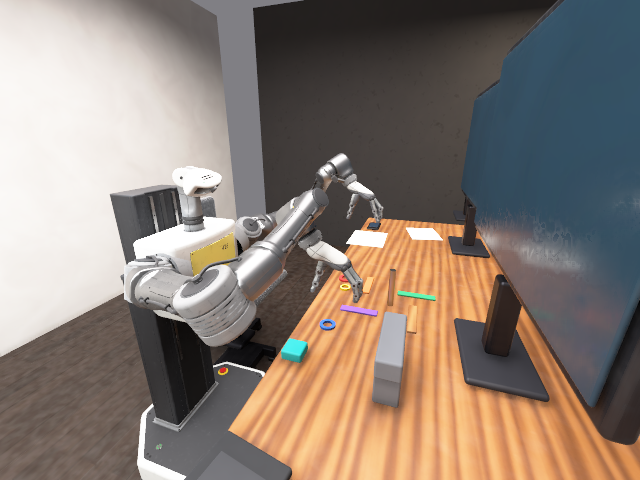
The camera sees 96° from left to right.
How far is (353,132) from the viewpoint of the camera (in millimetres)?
3312

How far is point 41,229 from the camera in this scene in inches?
79.72

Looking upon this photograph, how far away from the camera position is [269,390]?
0.706 m

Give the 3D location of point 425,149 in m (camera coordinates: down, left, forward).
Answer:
(-0.976, -1.137, 3.136)

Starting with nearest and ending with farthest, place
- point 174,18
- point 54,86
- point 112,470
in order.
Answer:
point 112,470 < point 54,86 < point 174,18

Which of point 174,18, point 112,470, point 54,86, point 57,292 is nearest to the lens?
point 112,470

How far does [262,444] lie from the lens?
0.582 m

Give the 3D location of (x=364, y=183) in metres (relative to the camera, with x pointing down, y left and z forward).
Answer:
(-0.671, -0.529, 3.455)

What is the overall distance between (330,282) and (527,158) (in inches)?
31.78

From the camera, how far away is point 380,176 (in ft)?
11.063

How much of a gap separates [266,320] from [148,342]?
1.272 metres

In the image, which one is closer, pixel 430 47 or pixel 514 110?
pixel 514 110

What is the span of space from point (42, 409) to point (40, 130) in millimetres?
1739

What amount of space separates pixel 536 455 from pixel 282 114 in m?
3.622

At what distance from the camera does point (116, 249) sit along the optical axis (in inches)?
100.72

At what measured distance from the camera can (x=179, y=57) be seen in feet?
9.805

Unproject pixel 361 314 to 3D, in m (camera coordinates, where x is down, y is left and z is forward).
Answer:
(0.259, -0.144, 1.009)

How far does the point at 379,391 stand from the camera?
0.657m

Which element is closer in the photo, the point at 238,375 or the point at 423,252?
the point at 238,375

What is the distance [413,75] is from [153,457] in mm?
3474

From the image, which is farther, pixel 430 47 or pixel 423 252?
pixel 430 47

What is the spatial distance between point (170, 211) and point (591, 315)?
1.077 m

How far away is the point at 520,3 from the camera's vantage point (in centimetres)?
253.9
